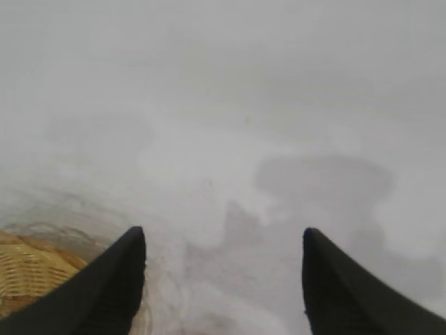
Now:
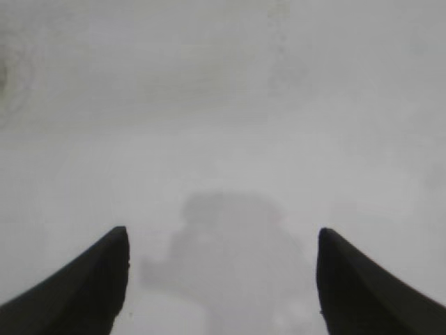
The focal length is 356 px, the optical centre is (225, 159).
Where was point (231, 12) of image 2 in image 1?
out of view
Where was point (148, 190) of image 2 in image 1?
out of view
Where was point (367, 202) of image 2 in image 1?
out of view
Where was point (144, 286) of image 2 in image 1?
out of view
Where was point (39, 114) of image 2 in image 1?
out of view
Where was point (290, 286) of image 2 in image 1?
out of view
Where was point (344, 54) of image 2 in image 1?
out of view
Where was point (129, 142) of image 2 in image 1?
out of view
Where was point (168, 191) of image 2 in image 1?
out of view
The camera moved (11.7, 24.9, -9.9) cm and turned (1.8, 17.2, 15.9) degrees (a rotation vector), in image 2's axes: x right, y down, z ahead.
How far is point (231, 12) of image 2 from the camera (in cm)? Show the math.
Match in image 1: out of view, so can't triangulate
Depth by eye ≈ 35.5 cm
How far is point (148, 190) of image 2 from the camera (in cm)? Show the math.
Match in image 1: out of view, so can't triangulate
Depth by eye ≈ 32.4 cm
